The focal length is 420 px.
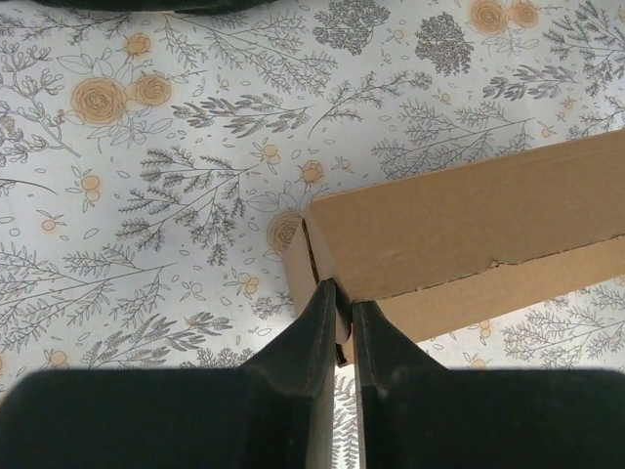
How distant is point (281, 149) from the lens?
0.357 metres

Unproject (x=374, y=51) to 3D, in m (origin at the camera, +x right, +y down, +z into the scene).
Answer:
(0.057, -0.166, 0.377)

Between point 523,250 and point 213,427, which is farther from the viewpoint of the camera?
point 523,250

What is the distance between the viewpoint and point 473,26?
39.2 cm

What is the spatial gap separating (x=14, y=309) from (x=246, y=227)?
0.173m

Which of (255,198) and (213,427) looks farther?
(255,198)

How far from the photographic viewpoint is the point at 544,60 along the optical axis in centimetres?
39.7

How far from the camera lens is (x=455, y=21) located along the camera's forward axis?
390 millimetres

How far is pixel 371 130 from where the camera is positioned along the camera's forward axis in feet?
1.206

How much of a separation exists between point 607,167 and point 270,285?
0.804ft

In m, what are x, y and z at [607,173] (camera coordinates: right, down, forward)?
(0.133, -0.028, 0.176)

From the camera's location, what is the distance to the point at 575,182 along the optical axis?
6.85 inches

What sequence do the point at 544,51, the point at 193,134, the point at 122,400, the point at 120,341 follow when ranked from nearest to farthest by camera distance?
1. the point at 122,400
2. the point at 120,341
3. the point at 193,134
4. the point at 544,51

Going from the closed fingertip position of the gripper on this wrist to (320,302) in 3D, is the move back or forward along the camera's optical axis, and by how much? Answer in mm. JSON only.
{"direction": "back", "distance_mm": 22}

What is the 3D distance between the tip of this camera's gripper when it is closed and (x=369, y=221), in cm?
3.4

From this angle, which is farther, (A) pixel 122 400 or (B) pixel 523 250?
(B) pixel 523 250

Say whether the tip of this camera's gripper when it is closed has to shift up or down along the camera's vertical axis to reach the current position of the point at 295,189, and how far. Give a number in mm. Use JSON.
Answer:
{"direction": "up", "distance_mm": 58}

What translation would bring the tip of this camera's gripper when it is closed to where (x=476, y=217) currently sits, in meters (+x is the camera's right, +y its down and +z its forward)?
(0.054, -0.027, 0.019)

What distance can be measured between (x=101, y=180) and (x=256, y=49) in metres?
0.165

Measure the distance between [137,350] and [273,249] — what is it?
0.414 ft

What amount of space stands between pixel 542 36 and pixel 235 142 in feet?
1.056

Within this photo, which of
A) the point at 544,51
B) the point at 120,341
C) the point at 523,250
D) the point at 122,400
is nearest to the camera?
the point at 122,400

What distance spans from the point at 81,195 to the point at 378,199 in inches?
10.13

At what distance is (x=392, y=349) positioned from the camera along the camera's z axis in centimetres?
9.2

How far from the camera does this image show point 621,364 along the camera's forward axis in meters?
0.368

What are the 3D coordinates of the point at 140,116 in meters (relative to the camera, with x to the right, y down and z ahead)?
(-0.135, -0.093, 0.347)

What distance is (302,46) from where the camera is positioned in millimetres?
370
